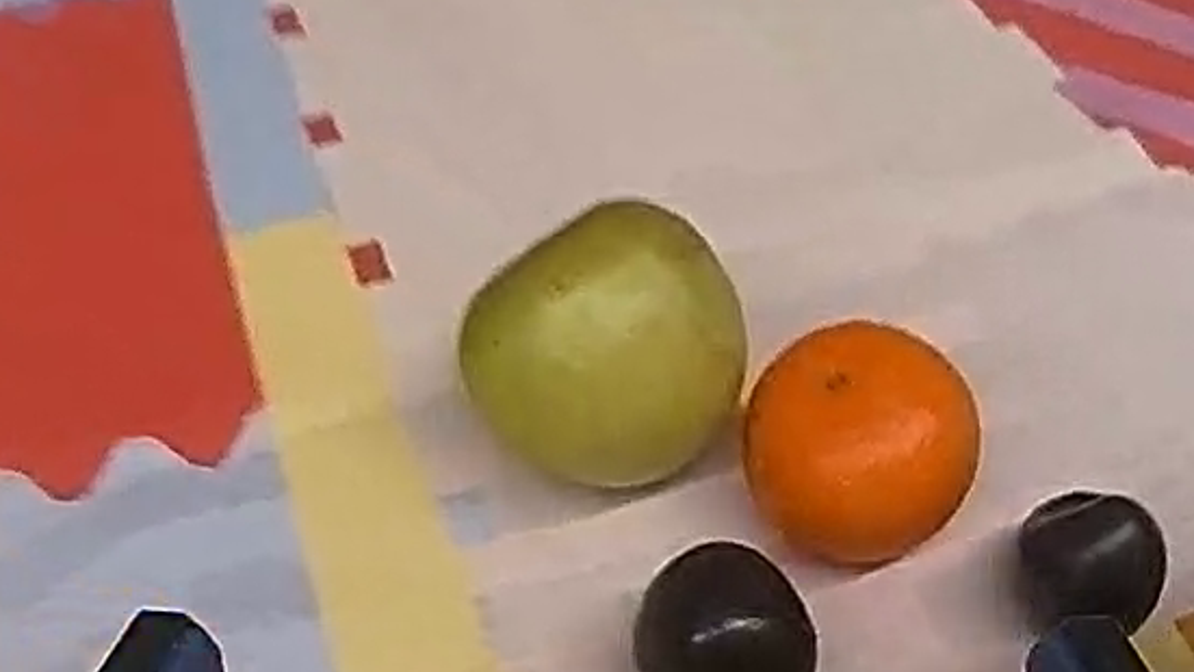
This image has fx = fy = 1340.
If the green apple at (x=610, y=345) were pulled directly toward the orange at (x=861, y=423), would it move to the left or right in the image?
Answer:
Right.
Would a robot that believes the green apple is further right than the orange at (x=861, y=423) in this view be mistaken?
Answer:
Yes.
